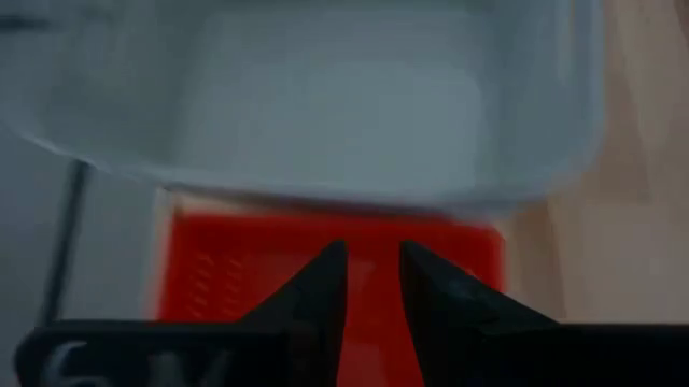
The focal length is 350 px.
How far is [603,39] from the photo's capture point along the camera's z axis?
273mm

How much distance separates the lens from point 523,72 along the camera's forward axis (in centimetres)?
27.6

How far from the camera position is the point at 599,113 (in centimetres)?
25.9

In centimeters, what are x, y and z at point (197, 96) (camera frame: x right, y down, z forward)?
(-11.4, -7.7, 26.5)

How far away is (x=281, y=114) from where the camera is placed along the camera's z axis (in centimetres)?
26.4

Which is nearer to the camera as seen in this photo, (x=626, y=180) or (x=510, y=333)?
(x=510, y=333)

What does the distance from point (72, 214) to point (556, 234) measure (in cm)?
138.1

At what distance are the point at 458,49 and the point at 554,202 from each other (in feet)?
0.462

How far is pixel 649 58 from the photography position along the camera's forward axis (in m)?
0.264

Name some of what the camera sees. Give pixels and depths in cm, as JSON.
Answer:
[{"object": "white basket", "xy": [322, 108], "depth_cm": 26.4}]

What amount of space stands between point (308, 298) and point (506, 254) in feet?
0.702

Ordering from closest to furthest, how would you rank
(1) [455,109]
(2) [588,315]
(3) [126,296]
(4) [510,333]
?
(4) [510,333]
(2) [588,315]
(1) [455,109]
(3) [126,296]

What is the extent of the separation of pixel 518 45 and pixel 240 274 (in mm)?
275

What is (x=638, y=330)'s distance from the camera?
0.036 meters

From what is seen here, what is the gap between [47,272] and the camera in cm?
110.1

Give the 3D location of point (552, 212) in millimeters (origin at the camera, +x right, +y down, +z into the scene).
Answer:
(146, 11, 246)

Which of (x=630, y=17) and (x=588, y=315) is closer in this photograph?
(x=588, y=315)

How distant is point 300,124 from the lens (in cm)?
26.2
